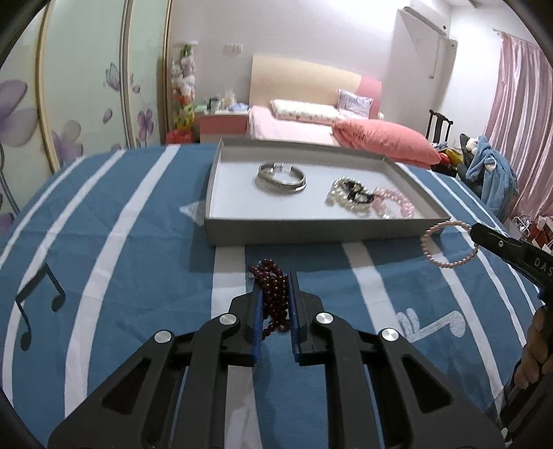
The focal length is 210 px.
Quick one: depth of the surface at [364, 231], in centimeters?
21.5 cm.
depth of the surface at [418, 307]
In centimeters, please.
16.6 cm.
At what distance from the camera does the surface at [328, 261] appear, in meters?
0.202 m.
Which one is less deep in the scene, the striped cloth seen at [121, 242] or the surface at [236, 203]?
The striped cloth seen at [121, 242].
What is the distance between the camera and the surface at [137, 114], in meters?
1.198 m.
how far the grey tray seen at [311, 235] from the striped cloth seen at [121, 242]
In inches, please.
7.9 in.
